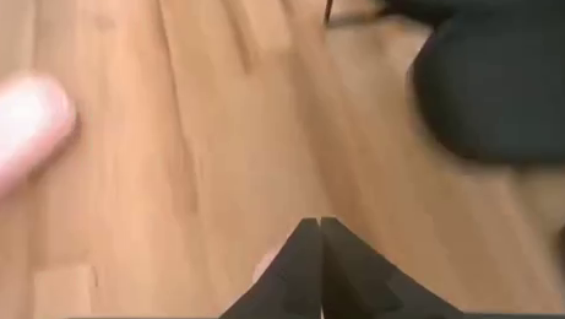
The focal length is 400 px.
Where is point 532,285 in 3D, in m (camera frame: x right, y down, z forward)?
(0.207, 0.104, 0.324)

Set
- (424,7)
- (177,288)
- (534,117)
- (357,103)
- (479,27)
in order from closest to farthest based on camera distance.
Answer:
(534,117), (479,27), (424,7), (177,288), (357,103)

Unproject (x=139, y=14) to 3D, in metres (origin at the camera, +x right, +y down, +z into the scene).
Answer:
(-0.163, -0.166, 0.452)

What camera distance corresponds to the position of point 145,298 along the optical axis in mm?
305

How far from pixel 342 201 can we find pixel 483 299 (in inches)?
5.41

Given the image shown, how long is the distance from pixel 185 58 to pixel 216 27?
0.055 metres

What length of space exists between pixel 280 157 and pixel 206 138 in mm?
73

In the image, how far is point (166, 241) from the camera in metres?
0.328

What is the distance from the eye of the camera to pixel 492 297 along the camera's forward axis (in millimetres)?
317

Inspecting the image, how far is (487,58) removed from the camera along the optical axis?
0.655ft

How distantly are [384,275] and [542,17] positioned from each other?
0.696ft

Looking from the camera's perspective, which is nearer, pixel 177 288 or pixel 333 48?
pixel 177 288

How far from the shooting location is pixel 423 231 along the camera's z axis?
34.2 centimetres

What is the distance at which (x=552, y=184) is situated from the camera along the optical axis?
1.212 ft

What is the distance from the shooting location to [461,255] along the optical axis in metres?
0.333

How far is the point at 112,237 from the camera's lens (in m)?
0.327

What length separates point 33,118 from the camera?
34.1 cm

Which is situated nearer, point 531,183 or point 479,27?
point 479,27

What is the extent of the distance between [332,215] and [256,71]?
0.174m

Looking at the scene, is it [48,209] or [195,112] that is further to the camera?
[195,112]

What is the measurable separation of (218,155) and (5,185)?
0.183 metres

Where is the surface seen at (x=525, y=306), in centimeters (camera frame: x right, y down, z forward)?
(19.6, 11.8, 31.5)

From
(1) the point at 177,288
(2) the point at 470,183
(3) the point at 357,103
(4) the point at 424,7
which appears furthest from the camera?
(3) the point at 357,103
